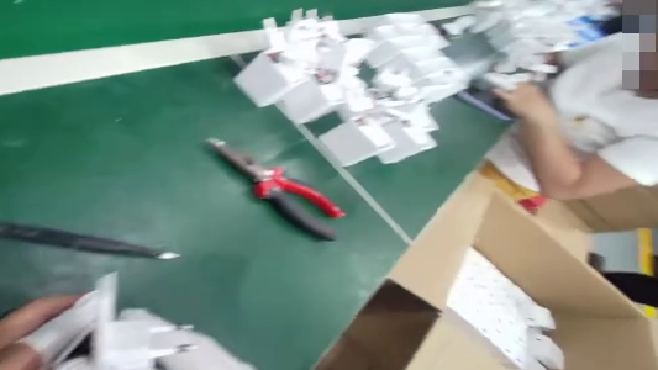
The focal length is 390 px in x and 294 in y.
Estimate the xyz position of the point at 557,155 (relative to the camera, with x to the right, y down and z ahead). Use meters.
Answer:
(0.432, -0.086, 0.888)

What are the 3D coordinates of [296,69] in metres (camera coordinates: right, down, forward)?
(-0.035, -0.169, 0.414)

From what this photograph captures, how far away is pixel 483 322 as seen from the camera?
0.970 metres

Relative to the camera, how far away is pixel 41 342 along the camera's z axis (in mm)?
165

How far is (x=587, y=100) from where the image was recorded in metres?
0.899

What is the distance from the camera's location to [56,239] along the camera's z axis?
0.735 ft

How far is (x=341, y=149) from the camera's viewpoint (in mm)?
471

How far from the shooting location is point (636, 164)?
0.849m

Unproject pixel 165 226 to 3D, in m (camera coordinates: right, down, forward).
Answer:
(-0.125, 0.043, 0.285)

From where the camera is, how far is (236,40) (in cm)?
43.6

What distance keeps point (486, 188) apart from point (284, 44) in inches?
24.18

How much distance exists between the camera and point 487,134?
30.21 inches

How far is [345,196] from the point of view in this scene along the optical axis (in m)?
0.439
